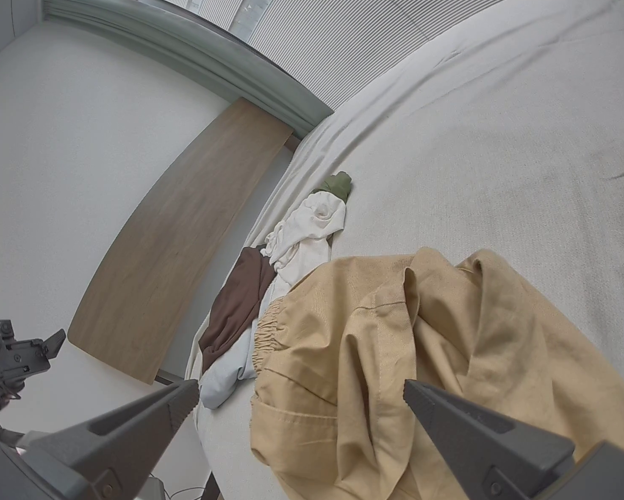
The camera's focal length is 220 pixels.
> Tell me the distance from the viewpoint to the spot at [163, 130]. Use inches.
I'd estimate 36 in.
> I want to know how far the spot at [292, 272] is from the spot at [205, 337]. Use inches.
Best guess: 12 in.
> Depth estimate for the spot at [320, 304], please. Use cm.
Roughly 20 cm from the viewpoint.
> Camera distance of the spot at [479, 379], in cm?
Its depth is about 8 cm.
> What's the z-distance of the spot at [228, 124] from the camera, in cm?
The depth is 106 cm.
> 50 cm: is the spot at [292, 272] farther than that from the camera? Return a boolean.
False
